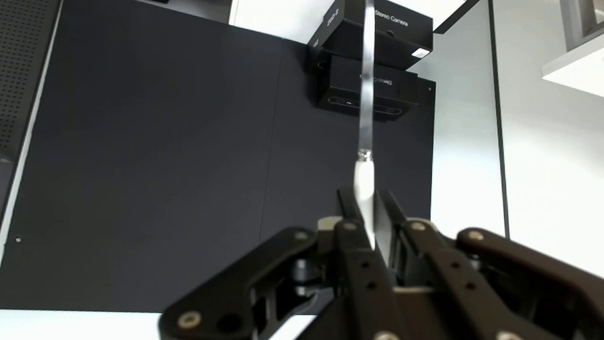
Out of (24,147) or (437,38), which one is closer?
(24,147)

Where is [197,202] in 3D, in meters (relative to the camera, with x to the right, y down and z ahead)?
(-0.213, 0.062, 0.699)

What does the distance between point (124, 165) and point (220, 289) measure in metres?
0.662

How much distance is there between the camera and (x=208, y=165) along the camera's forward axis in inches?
28.17

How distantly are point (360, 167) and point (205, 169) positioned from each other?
59.0 cm

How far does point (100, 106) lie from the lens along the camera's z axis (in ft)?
2.207

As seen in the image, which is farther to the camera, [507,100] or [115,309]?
[507,100]

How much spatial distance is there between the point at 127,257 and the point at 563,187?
119.6cm

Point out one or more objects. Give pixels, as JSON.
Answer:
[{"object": "spoon", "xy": [365, 118]}]

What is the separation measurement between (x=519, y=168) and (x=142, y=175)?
1010 mm

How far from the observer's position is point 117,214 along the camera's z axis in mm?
654

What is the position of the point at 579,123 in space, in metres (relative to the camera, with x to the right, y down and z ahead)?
(0.896, -0.157, 1.126)

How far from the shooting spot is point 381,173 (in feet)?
2.782

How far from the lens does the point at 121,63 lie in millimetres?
696

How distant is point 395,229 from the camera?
0.134 meters

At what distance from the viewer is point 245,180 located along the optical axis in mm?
733

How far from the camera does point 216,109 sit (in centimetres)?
73.7

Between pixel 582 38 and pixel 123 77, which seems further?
pixel 123 77
